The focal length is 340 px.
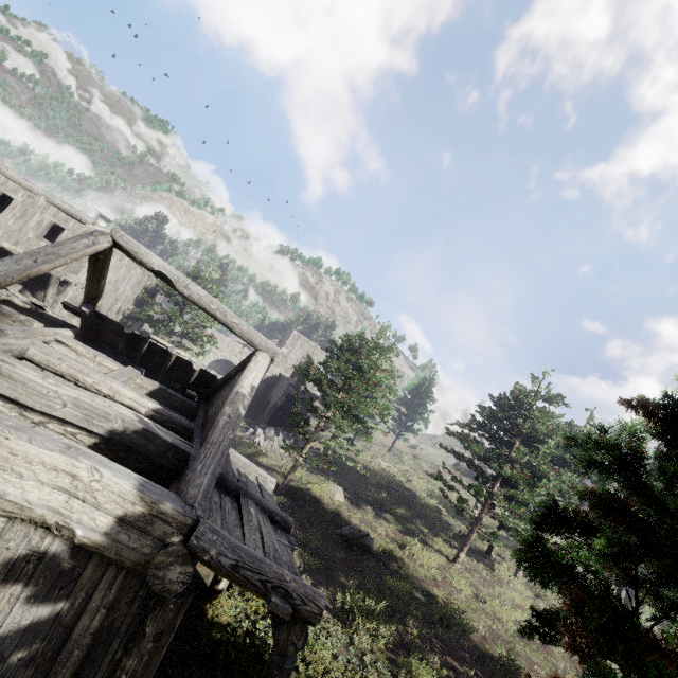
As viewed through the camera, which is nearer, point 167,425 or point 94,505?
point 94,505

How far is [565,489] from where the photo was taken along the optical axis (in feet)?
62.4

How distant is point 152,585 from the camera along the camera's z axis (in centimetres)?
424

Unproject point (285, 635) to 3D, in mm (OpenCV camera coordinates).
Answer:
(-808, 4473, 5121)

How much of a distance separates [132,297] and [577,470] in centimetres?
2912

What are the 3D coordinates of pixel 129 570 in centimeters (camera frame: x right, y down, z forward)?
(-265, 293, 429)

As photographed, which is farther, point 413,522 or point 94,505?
point 413,522

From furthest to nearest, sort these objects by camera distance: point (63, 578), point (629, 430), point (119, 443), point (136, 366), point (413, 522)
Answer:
1. point (413, 522)
2. point (136, 366)
3. point (119, 443)
4. point (63, 578)
5. point (629, 430)

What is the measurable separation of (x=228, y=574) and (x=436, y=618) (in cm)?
1202

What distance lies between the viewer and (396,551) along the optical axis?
16.9 metres

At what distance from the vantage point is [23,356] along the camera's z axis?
24.5 ft

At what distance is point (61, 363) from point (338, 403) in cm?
1040

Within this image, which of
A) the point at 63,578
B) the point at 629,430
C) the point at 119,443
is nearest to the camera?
the point at 629,430

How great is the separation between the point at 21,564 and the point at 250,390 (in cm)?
437

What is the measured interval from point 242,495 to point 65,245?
629 centimetres

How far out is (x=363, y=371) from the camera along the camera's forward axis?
52.7 feet

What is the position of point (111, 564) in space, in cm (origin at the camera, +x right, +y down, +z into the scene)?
(-283, 280, 422)

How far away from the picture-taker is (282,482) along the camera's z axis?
16641 mm

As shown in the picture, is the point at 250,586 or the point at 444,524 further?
the point at 444,524

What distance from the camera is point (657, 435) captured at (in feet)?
14.2

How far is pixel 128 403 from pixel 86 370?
120 centimetres

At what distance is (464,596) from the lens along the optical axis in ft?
52.1

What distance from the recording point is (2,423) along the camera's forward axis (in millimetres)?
3984
